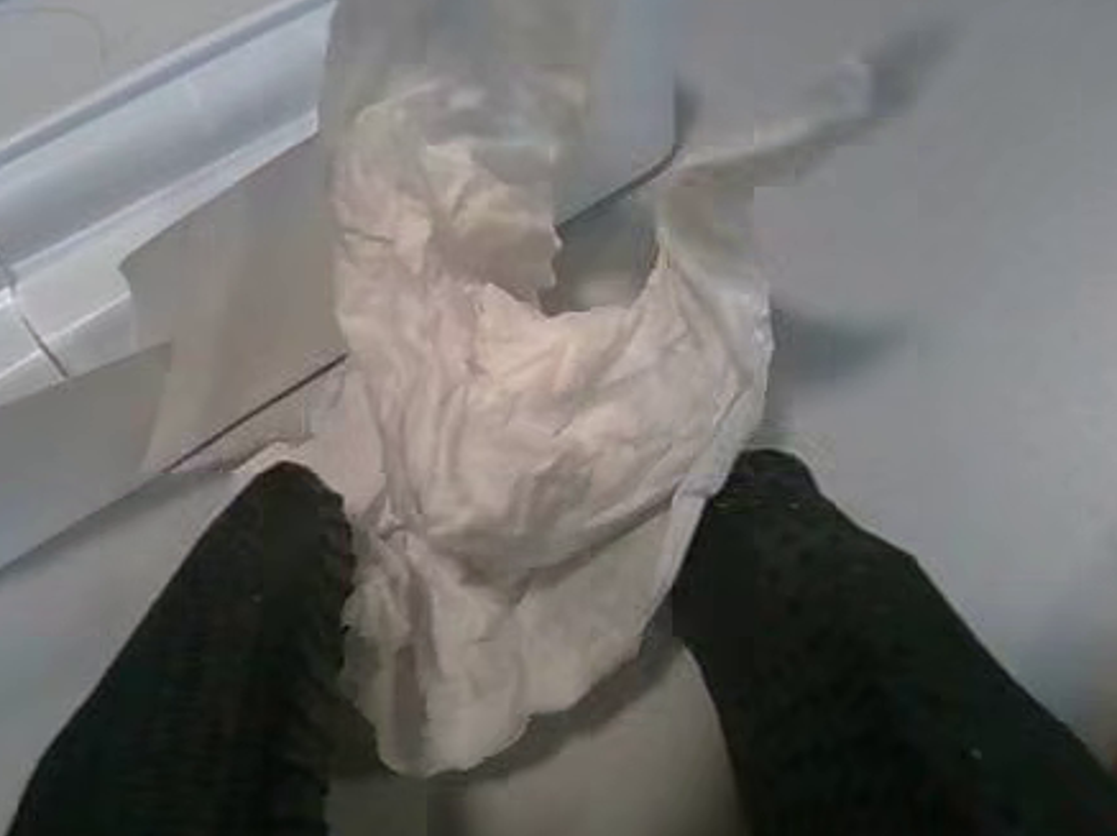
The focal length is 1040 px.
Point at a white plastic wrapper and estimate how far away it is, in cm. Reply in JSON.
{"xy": [525, 458], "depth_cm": 8.6}
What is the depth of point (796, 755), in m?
0.071
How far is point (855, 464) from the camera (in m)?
0.107
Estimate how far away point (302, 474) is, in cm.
9.9
